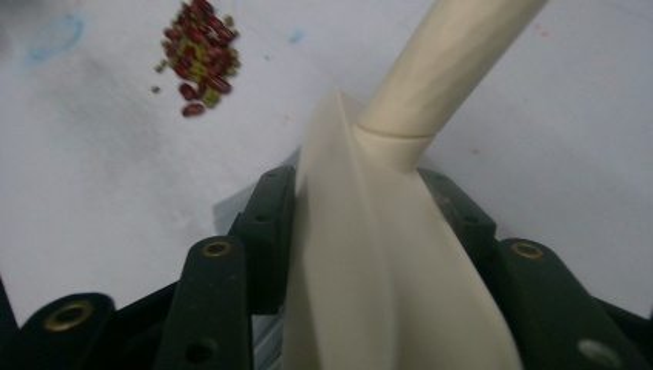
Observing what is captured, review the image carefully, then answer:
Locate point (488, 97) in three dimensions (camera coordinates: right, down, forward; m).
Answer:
(0.084, -0.045, 0.172)

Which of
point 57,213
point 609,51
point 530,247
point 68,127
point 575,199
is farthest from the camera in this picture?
point 68,127

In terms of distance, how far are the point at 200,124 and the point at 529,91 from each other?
18.3 centimetres

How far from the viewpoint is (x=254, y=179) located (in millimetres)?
183

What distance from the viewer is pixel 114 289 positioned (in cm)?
17.6

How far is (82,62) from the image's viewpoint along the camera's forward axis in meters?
0.252

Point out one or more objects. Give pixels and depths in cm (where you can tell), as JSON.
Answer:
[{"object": "brush", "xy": [385, 232]}, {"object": "beans", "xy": [196, 62], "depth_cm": 22.2}]

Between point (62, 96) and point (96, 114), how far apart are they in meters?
0.041

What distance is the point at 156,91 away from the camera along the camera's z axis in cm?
22.3

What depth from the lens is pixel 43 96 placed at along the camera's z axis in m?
0.246

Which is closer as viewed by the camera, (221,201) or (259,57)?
(221,201)

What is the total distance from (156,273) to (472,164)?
17.0cm

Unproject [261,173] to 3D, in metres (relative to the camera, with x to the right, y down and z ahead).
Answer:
(-0.035, -0.006, 0.183)

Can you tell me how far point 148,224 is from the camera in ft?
0.612

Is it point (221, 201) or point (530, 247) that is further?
point (221, 201)

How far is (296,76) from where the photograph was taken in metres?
0.203

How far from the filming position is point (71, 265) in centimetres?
18.7

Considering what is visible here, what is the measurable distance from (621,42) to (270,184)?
19.4 cm
